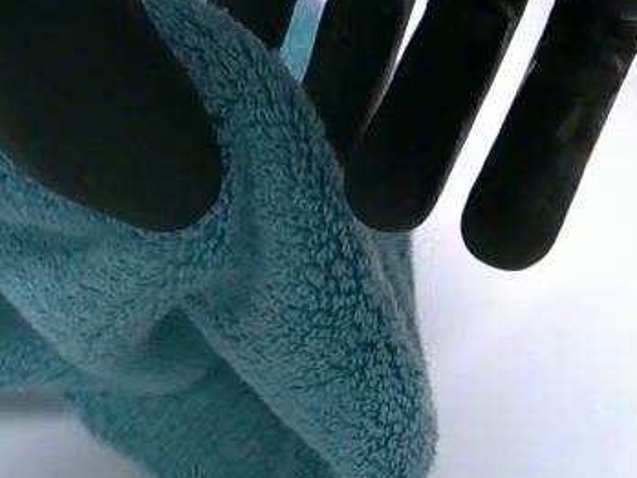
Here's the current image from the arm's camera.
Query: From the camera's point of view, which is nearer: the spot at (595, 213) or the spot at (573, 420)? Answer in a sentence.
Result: In this photo, of the spot at (595, 213) and the spot at (573, 420), the one closer to the camera is the spot at (573, 420).
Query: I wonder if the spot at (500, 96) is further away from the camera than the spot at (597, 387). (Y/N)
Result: Y
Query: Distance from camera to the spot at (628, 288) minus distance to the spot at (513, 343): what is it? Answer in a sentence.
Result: Seen from the camera, the spot at (628, 288) lies further off than the spot at (513, 343) by about 6.1 cm.
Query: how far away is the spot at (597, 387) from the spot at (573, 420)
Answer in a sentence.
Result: The straight-line distance between the spot at (573, 420) and the spot at (597, 387) is 3.0 cm.
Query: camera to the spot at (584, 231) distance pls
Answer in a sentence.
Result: The range from the camera to the spot at (584, 231) is 46.9 cm.
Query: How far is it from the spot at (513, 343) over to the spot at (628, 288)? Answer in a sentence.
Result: The distance from the spot at (513, 343) to the spot at (628, 288) is 11.0 cm.
